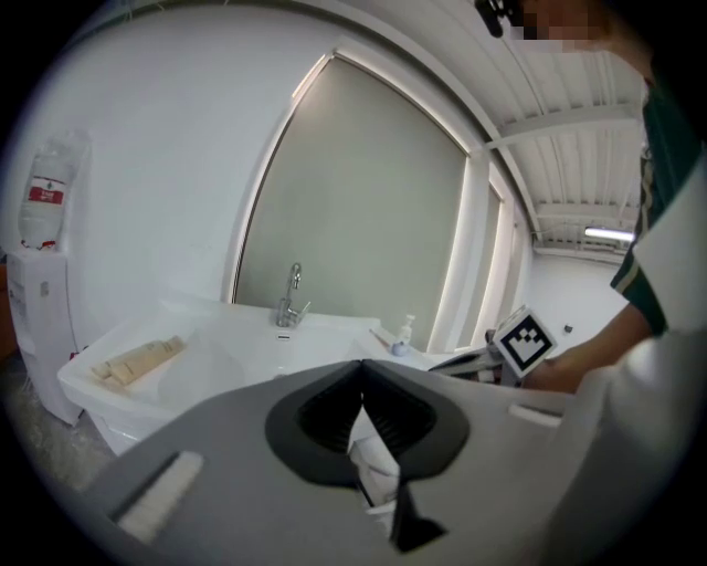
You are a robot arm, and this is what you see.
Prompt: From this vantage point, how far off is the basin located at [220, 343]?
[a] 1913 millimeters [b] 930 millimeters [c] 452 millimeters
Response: [c]

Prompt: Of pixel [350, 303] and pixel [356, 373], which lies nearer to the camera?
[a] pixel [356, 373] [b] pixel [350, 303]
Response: [a]

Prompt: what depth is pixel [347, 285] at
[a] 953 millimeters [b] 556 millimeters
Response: [a]

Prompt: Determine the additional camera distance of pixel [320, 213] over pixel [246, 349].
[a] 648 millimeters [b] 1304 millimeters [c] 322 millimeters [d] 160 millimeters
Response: [c]

